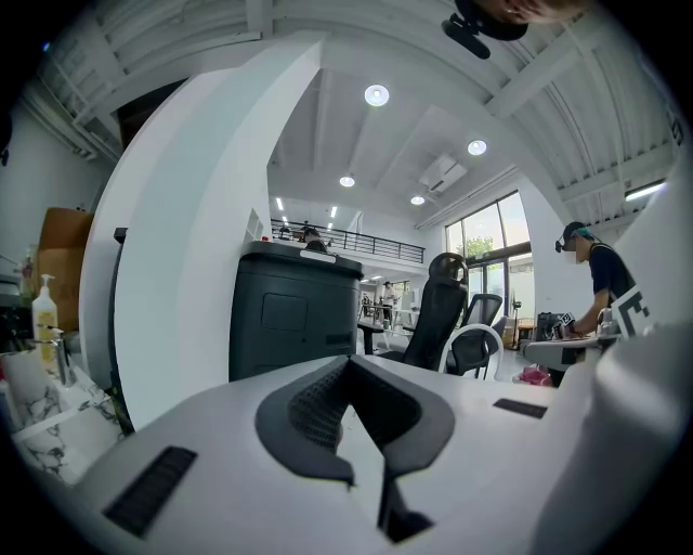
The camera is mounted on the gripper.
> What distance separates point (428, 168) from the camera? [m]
4.02
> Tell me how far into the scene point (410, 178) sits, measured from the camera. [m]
4.68
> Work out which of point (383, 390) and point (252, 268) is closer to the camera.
point (383, 390)
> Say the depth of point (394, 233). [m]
6.27
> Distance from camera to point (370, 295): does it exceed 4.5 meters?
Yes
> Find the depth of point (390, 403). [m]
0.07
